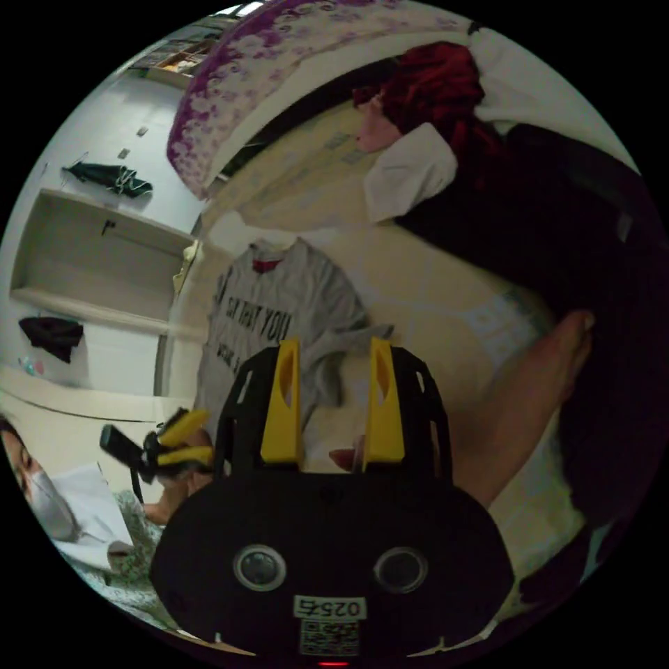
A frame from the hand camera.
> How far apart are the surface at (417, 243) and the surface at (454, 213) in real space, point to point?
63 mm
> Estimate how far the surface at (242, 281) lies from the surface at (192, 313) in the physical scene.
639 mm
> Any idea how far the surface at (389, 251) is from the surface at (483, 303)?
143 mm
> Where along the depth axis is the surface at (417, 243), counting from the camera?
230 mm
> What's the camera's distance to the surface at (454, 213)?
184 mm
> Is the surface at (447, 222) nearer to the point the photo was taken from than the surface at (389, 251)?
yes
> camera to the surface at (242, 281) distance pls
497 mm
